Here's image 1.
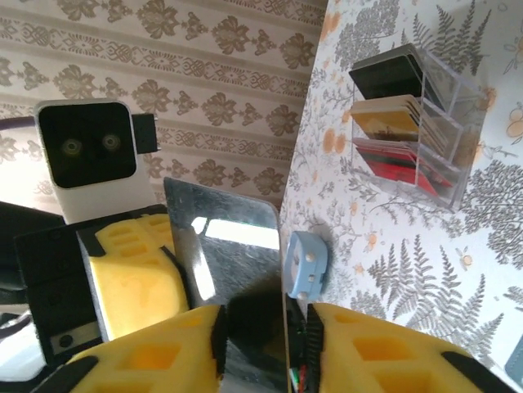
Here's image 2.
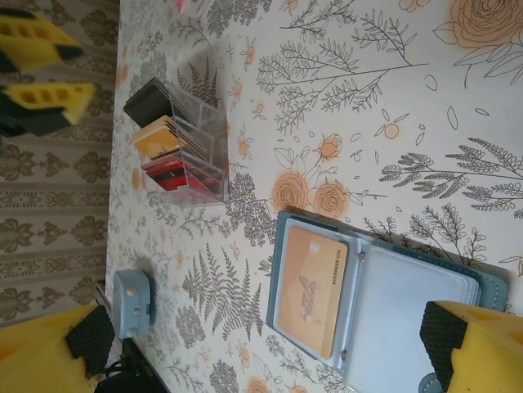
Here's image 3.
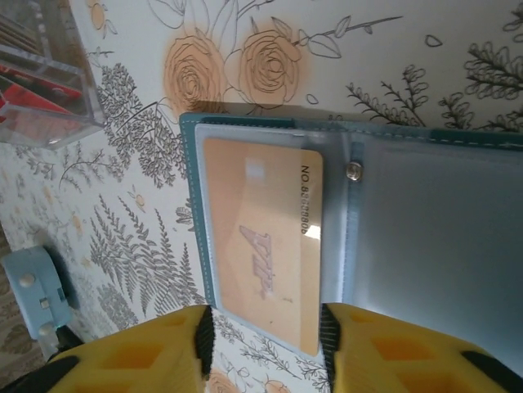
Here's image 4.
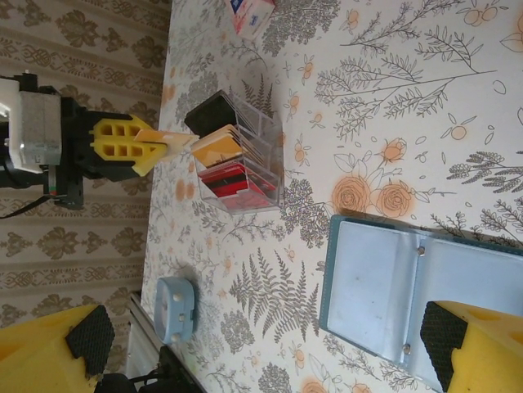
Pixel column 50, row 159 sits 224 mm from the camera.
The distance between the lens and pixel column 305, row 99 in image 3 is 107 mm.
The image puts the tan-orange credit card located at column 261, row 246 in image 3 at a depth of 127 mm.
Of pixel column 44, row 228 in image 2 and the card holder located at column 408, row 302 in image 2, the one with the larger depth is pixel column 44, row 228 in image 2.
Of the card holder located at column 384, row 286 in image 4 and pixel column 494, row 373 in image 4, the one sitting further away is the card holder located at column 384, row 286 in image 4.
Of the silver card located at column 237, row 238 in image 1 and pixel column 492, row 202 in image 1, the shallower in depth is the silver card located at column 237, row 238 in image 1.
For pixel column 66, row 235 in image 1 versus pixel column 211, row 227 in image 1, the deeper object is pixel column 66, row 235 in image 1.
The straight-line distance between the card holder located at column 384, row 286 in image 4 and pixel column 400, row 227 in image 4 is 46 mm.
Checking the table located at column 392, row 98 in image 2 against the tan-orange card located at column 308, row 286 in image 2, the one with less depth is the table.
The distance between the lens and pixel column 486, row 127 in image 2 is 160 mm.
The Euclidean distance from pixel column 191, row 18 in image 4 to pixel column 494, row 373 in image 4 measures 639 mm.
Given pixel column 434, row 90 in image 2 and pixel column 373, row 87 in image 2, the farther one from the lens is pixel column 373, row 87 in image 2.
